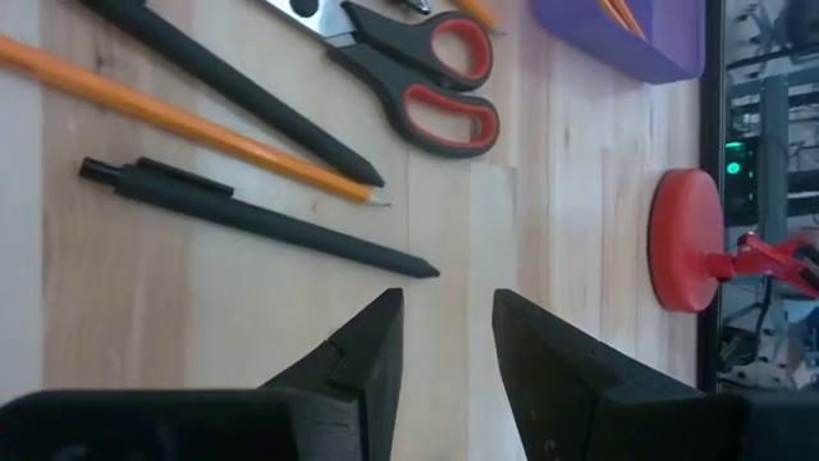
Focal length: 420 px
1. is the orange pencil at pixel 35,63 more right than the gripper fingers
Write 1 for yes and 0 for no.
0
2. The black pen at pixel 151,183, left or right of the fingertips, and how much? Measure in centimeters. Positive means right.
-9.0
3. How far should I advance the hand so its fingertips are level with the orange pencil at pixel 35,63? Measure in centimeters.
2.5
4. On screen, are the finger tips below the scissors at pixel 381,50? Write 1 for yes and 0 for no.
1
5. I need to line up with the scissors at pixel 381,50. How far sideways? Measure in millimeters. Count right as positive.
-24
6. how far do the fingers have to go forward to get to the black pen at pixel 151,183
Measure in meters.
0.028
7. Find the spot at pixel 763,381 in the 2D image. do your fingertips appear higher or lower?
higher
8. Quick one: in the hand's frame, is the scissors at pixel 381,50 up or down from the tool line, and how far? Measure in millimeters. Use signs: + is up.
67
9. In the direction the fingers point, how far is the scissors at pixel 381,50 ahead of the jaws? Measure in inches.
4.1
